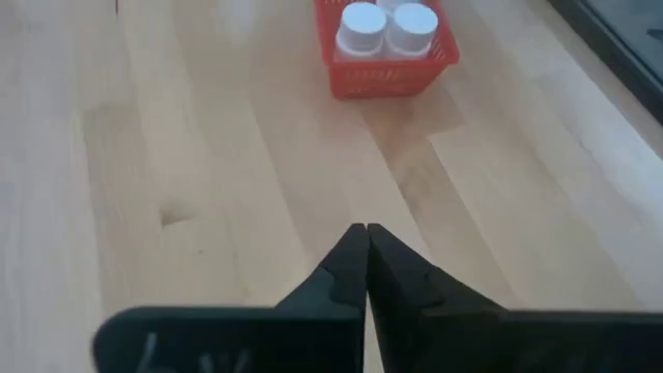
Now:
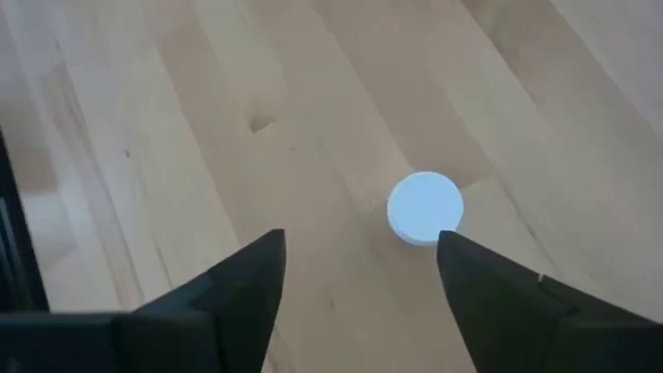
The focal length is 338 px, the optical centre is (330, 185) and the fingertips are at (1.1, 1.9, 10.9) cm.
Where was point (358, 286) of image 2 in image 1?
out of view
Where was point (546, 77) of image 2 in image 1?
[439, 229]
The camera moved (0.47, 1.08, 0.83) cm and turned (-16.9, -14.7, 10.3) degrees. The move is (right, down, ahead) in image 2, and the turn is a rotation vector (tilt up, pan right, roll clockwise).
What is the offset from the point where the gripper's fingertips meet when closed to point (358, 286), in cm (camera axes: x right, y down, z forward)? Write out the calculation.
In image 1: out of view, so can't triangulate
Depth: about 23.8 cm
Right of the camera = (x - centre x) * depth / focal length = (358 - 330) * 23.8 / 338 = 2.0 cm
Down from the camera = (y - centre y) * depth / focal length = (286 - 185) * 23.8 / 338 = 7.1 cm
Offset = (right, down, depth) - fingertips = (2.0, 7.1, 23.8) - (1.1, 1.9, 10.9) = (0.9, 5.2, 12.9) cm
Between the fingers? no
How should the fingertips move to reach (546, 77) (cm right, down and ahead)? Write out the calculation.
In image 1: (439, 229)
Lens distortion: small, but the shift is too small to rely on once the turn is undone
Depth: about 23.1 cm
Right of the camera: about 14.9 cm
Down from the camera: about -7.5 cm
Offset = (right, down, depth) - fingertips = (14.9, -7.5, 23.1) - (1.1, 1.9, 10.9) = (13.8, -9.4, 12.2) cm
Between the fingers? no
